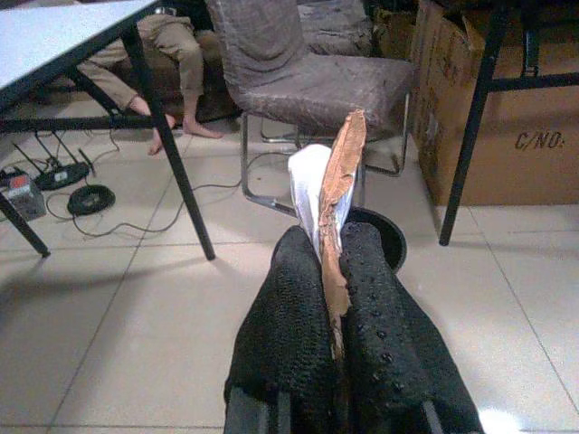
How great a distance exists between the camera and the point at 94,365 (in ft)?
2.95

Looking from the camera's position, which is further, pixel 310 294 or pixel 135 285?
pixel 135 285

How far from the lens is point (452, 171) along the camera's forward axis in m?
1.11

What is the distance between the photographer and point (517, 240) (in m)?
1.08

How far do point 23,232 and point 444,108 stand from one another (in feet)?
4.34

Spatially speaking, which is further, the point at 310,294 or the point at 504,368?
the point at 504,368

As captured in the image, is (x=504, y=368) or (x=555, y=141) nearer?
(x=504, y=368)

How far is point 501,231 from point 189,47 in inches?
53.05

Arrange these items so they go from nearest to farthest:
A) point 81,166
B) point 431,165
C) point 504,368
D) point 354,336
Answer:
point 354,336
point 504,368
point 431,165
point 81,166

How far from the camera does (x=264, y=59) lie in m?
1.09

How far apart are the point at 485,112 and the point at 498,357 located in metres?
0.61

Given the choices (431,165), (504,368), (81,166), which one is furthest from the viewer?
(81,166)

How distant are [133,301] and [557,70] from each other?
1.24m

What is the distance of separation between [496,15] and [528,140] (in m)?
0.44

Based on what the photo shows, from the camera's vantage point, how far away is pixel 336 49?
1.31 m

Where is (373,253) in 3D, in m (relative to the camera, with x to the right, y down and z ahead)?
(0.017, 0.007, 0.078)

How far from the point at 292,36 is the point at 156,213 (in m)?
0.76

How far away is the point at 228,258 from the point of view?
3.688 feet

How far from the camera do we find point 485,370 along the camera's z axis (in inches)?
32.09

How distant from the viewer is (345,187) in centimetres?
8.8

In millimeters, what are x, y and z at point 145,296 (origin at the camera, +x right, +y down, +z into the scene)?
(-420, 220, 1041)

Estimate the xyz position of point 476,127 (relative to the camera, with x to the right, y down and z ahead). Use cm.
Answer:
(42.0, -21.1, 84.7)

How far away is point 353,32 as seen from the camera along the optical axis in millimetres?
1356
